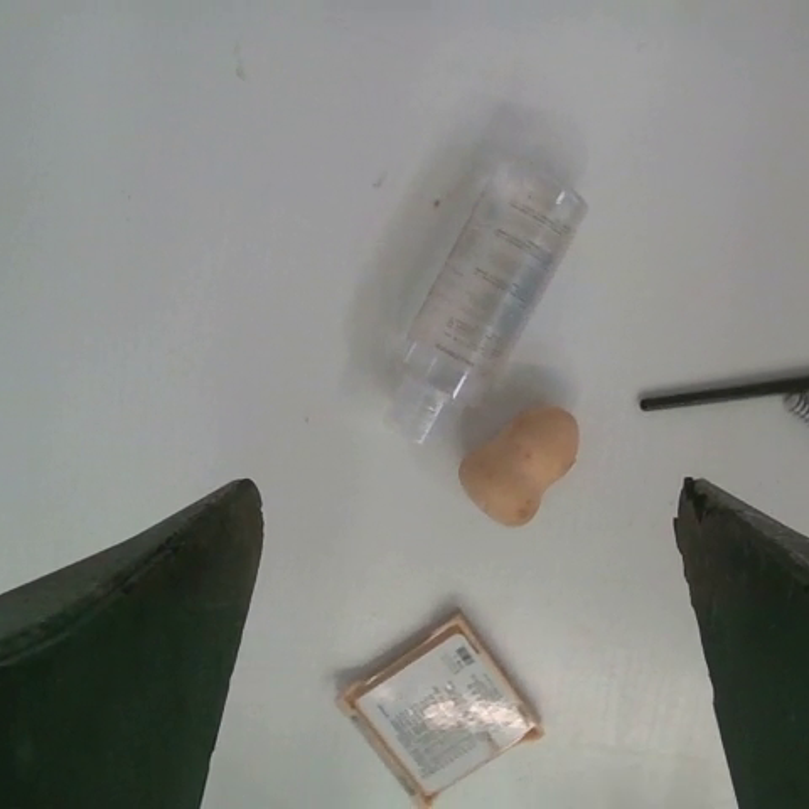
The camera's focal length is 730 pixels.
Width of the beige sponge at x=519, y=464 please.
Answer:
Around 32 mm across.
The beige sponge at x=519, y=464 length?
Answer:
Around 54 mm, longest side.
Quick one: depth of the square tan compact at x=440, y=705?
Answer:
Around 341 mm.
